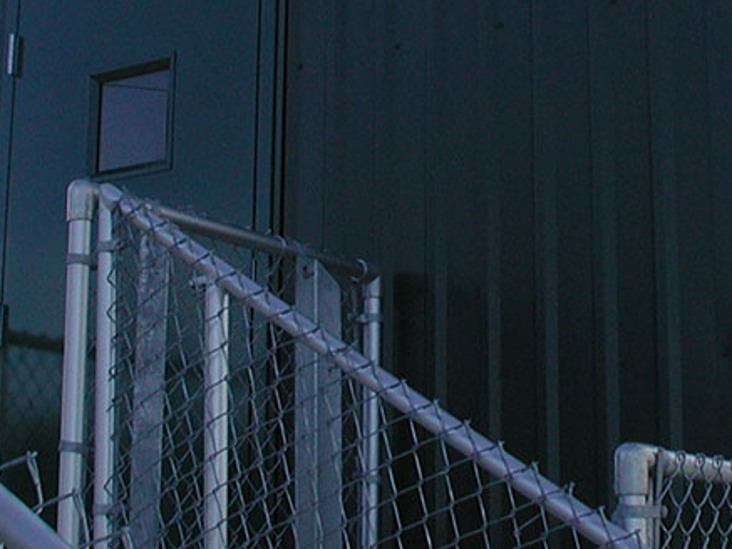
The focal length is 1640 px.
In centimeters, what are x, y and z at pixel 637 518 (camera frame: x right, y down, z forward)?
(45, 40, 273)

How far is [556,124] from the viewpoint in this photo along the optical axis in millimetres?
4668

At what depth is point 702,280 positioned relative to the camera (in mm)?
4342

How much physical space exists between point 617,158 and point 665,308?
0.46 meters

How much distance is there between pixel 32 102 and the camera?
19.0 feet

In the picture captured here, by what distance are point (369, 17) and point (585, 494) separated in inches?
65.1

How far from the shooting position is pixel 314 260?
4571 millimetres

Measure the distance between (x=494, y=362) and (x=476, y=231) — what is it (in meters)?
0.39

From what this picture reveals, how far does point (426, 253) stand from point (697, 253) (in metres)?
0.87

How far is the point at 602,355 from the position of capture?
4.47 m

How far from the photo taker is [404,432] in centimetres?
471

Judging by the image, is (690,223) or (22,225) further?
(22,225)

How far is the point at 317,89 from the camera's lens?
517 centimetres

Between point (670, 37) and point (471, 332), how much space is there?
3.33 feet

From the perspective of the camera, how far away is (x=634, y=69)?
14.9 ft

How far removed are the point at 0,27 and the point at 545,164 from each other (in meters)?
2.37

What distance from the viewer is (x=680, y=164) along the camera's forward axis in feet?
14.5

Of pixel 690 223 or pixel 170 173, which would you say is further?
pixel 170 173

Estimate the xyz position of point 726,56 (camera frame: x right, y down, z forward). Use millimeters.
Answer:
(985, -597, 4407)

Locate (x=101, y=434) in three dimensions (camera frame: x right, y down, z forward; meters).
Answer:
(-0.56, 0.34, 3.59)

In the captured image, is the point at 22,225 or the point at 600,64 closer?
the point at 600,64
